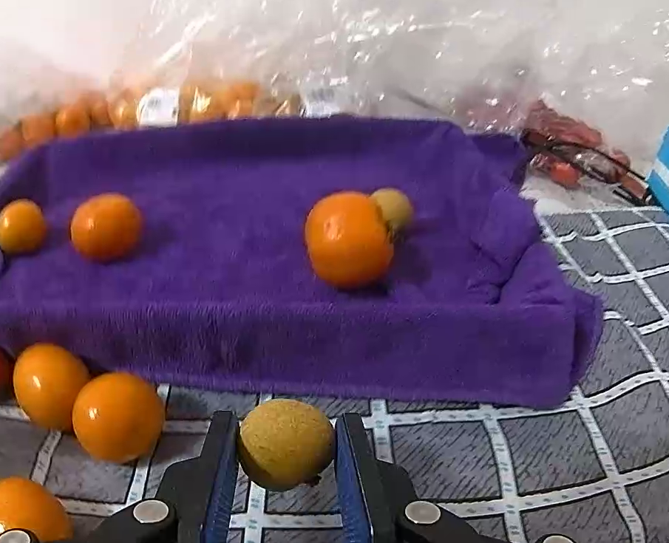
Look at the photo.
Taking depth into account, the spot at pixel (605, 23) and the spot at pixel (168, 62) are 46.9 cm apart.
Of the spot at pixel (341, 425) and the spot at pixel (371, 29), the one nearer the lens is the spot at pixel (341, 425).
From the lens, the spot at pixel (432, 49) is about 31.0 cm away.
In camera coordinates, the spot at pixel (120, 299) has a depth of 20.4 cm.
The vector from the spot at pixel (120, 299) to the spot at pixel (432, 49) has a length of 27.7 cm.
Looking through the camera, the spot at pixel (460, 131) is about 29.4 cm away.
